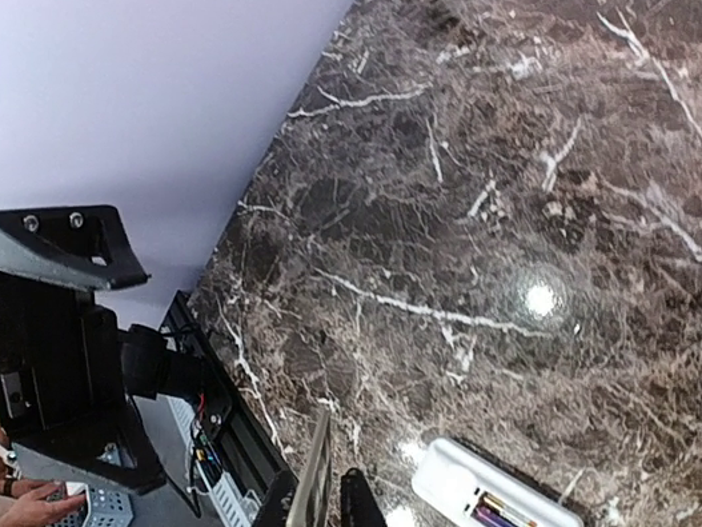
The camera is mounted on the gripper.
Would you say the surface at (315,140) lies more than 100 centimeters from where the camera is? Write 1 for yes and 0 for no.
0

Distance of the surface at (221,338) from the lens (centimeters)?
Approximately 60.5 centimeters.

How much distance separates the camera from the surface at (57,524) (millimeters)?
About 714 millimeters from the camera.

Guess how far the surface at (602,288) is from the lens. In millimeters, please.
I'd estimate 284 millimeters.

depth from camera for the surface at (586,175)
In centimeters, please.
31.9 centimeters, roughly.

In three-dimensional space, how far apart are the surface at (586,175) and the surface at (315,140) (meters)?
0.385 meters

